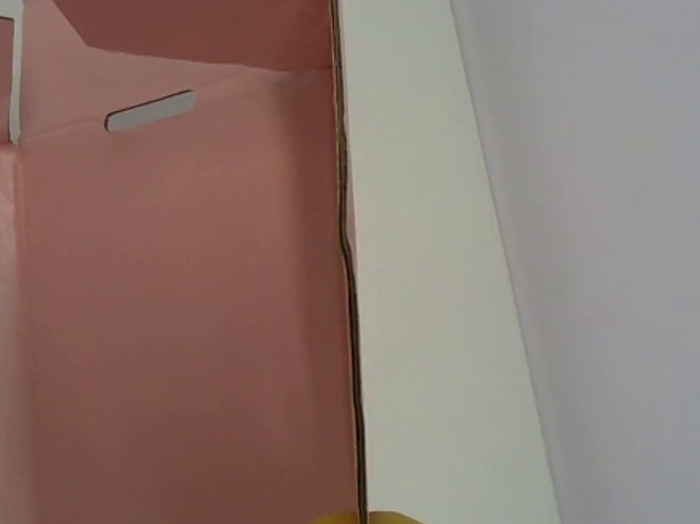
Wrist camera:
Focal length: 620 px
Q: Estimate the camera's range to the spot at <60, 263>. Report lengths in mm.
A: ~134 millimetres
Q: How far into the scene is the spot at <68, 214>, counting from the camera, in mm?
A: ~136 millimetres
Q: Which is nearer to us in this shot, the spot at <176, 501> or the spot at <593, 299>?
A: the spot at <176, 501>
